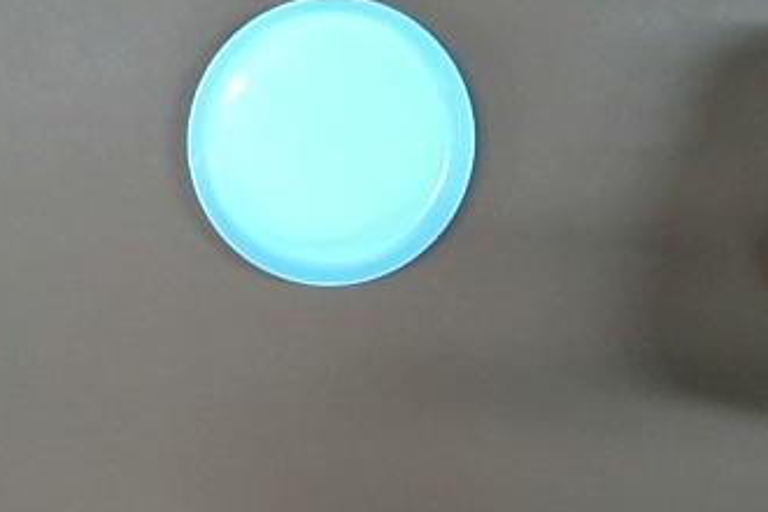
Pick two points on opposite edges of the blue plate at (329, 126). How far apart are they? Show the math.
Physical span ≈ 18.5 cm
Edges: (189, 140), (473, 140)
Span in pixels = 473 - 189 = 284 px
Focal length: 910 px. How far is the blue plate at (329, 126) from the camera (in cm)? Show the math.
Depth = focal length × physical span / span in pixels = 910 × 18.5 / 284 = 59.3 cm
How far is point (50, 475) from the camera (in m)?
0.654
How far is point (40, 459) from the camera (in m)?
0.652
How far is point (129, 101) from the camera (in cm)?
60.0
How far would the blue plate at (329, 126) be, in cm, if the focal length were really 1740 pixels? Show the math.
Depth = focal length × physical span / span in pixels = 1740 × 18.5 / 284 = 113.3 cm
